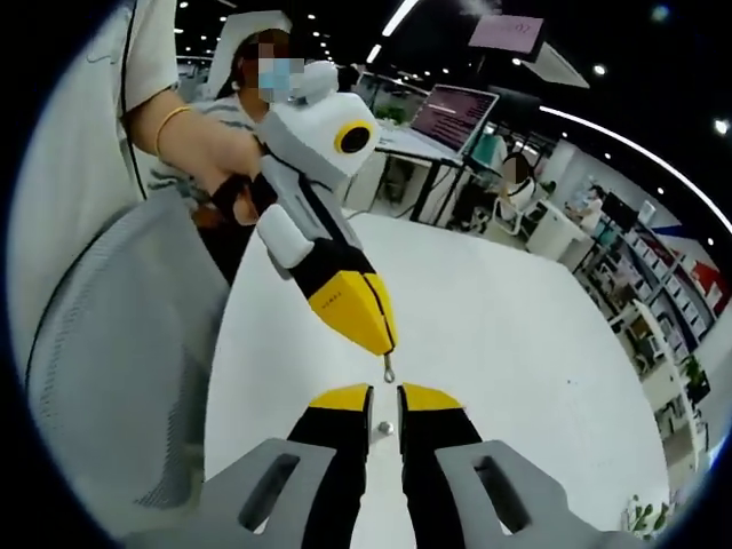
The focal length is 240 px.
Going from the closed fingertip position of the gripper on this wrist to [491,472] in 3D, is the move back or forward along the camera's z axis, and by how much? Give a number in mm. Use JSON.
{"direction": "back", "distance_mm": 80}

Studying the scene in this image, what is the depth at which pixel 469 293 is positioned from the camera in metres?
0.450

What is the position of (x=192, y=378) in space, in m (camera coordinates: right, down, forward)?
(-0.214, 0.114, 0.200)

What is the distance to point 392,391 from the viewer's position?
25.7 centimetres

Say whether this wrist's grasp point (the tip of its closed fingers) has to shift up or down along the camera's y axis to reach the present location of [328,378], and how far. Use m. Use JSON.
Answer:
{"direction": "down", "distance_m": 0.048}

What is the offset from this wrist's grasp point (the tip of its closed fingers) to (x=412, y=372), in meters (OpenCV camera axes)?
(0.038, 0.055, 0.159)

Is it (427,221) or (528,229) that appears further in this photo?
(528,229)

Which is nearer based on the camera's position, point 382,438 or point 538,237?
point 382,438

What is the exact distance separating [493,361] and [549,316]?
29.9 cm

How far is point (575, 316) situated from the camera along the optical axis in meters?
0.554

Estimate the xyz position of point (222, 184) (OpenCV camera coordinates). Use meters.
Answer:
(-0.117, -0.070, 0.144)

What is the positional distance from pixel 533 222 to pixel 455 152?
326.1cm

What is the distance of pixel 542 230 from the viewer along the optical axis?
2793 millimetres

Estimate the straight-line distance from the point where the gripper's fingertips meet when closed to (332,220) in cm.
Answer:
11.2

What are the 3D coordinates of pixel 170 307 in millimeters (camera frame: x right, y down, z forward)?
(-211, 29, 177)

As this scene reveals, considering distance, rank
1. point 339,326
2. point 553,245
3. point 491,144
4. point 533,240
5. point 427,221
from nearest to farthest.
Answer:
point 339,326
point 491,144
point 427,221
point 553,245
point 533,240

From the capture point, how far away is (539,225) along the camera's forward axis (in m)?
2.845

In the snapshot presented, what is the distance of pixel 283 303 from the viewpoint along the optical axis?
0.301 m

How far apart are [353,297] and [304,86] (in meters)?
0.134

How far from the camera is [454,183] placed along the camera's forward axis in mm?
1810

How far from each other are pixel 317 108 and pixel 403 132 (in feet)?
2.700

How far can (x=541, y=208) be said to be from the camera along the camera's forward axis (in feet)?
9.468

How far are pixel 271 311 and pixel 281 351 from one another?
0.059 meters

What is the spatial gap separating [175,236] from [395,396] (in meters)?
0.303

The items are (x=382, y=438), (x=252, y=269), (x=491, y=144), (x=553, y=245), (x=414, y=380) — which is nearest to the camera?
(x=382, y=438)

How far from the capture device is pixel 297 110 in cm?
11.4

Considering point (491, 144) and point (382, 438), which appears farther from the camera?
point (491, 144)
